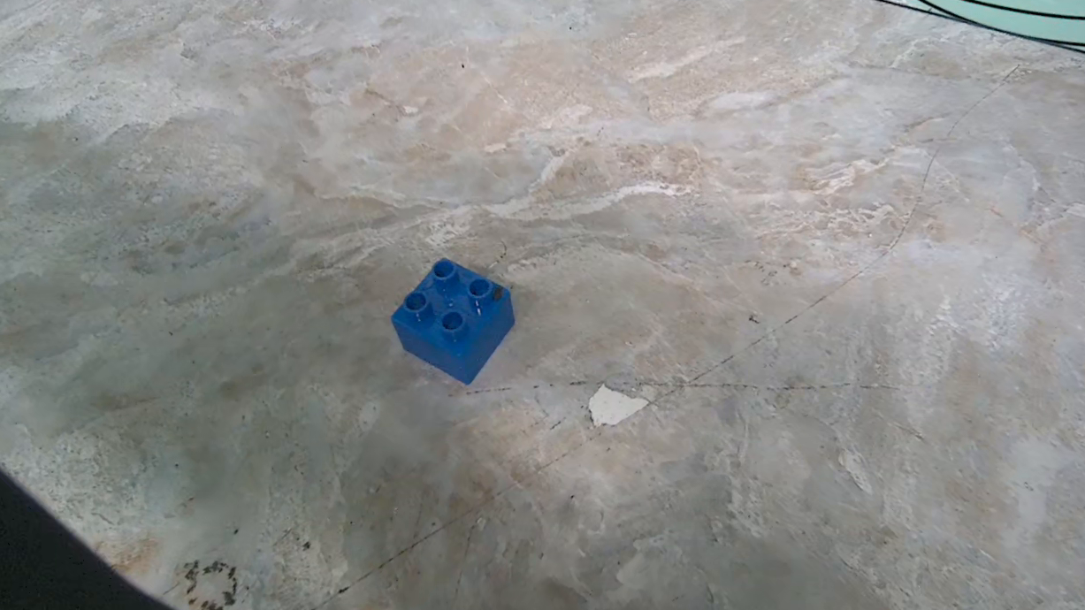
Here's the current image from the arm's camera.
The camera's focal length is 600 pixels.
**Question:** For my lab report, what is the width of the blue brick @ (454, 317)?
**Answer:** Looks like 3.6 centimetres.

**Question:** How far off is the blue brick @ (454, 317) from whoever took this picture?
**Answer:** It's about 21.4 centimetres away.

